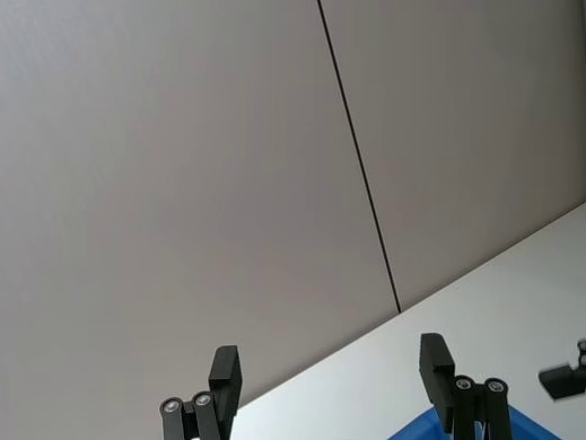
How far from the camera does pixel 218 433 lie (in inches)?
5.93

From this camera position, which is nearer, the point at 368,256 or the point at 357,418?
the point at 357,418

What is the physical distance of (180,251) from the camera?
0.475 m

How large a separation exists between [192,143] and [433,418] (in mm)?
333

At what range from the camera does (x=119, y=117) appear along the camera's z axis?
0.426 metres

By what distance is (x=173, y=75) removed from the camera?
0.439 m

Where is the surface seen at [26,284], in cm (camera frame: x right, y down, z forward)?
(-24.7, 6.0, 42.0)

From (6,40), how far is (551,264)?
677 mm

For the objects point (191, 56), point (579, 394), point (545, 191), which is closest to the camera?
point (579, 394)

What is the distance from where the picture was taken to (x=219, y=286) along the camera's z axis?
500mm

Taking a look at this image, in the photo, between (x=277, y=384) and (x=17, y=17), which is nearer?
(x=17, y=17)

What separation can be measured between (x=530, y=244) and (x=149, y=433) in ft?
1.905

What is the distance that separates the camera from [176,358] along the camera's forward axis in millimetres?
494

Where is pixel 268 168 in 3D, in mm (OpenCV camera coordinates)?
(-28, -58, 498)

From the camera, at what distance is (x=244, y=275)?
0.510 metres

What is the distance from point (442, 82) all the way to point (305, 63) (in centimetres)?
19.9

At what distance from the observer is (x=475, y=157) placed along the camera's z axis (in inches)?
24.43

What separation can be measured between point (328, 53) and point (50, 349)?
423mm

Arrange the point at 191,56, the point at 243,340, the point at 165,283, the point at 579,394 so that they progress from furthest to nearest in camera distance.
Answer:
1. the point at 243,340
2. the point at 165,283
3. the point at 191,56
4. the point at 579,394

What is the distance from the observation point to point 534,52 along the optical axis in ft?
2.063

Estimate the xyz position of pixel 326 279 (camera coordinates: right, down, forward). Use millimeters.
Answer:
(42, 73, 556)

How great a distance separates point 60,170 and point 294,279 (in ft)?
0.901

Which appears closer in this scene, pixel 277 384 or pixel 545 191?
pixel 277 384
